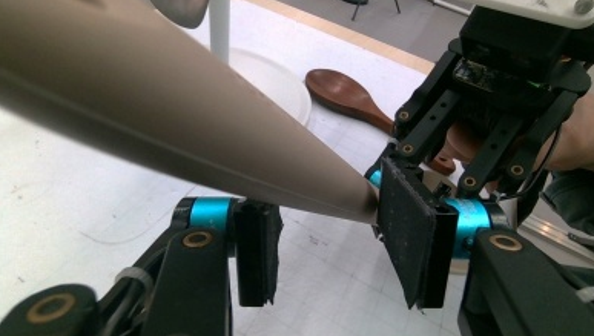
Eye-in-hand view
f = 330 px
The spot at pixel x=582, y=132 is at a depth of 7.7 in.
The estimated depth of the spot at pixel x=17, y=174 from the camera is 10.4 in.
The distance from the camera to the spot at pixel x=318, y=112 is 15.6 in.
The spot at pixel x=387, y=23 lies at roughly 86.8 in from the camera.
